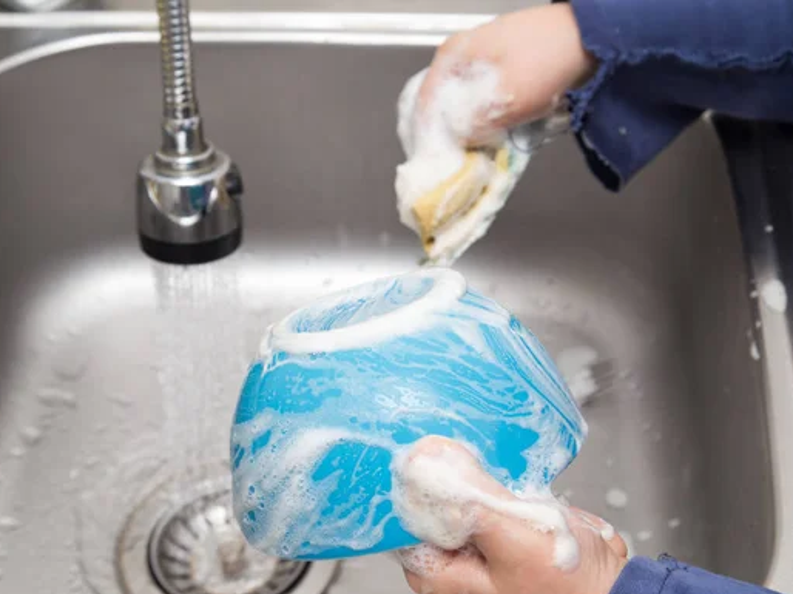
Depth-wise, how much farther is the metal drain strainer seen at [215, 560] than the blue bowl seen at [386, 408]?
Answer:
26.4 cm.
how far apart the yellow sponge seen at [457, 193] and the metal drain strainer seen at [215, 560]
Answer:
24.7 cm.
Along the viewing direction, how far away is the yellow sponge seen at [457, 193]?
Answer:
70.6 cm.
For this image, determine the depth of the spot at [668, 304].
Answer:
89.0 cm.
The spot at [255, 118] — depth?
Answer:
90.0 cm.
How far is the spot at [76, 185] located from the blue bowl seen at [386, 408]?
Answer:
41.7 cm.
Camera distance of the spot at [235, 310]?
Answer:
92.4 cm.
